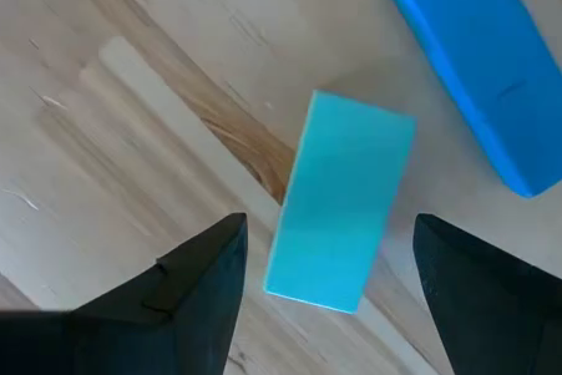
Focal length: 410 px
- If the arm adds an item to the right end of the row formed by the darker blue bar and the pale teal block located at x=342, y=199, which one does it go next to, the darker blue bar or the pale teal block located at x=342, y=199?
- the darker blue bar
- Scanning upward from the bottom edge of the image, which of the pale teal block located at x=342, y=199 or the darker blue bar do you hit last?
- the darker blue bar
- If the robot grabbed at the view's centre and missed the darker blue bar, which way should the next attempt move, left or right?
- right
